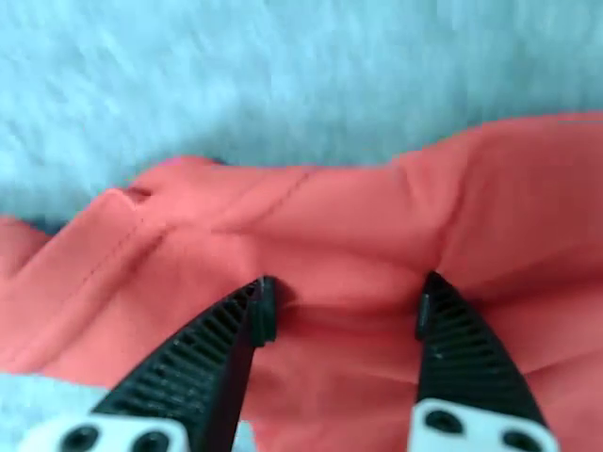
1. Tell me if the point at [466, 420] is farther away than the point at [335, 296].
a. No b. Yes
a
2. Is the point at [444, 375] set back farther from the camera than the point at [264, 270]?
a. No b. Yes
a
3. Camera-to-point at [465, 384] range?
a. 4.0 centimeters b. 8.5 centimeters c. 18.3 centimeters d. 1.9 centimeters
b
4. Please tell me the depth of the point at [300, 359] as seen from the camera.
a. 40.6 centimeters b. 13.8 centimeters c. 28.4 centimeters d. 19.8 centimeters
b
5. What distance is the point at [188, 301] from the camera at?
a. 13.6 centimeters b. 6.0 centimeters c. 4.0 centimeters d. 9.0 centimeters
a
